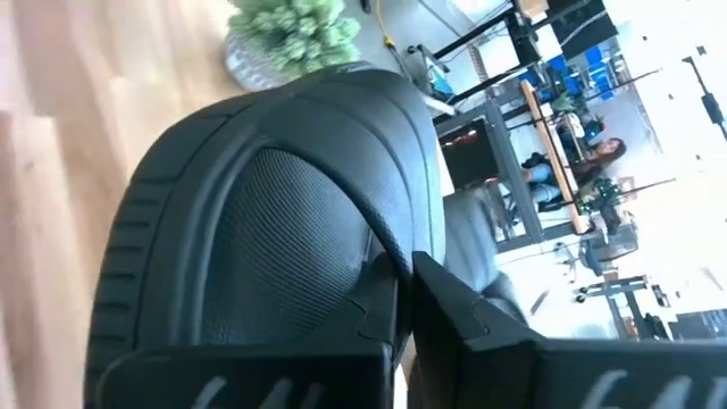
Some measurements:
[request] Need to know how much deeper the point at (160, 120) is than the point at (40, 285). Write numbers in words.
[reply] one hundred five millimetres
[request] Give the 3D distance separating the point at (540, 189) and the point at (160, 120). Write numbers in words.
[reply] three thousand one hundred seventy millimetres
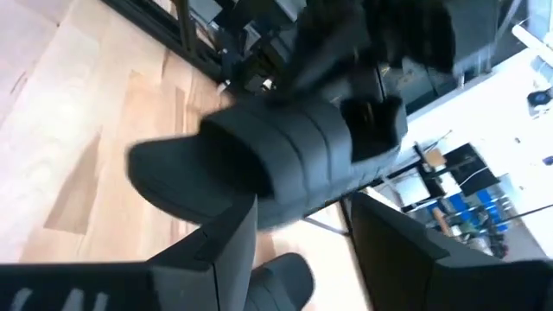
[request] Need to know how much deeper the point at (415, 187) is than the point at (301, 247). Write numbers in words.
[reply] three thousand two hundred eighty-eight millimetres
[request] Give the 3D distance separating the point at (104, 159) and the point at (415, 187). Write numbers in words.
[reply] four thousand fifty-seven millimetres
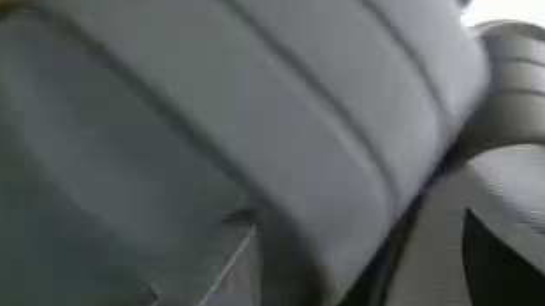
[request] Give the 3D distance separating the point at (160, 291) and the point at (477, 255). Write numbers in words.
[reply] fifty-four millimetres
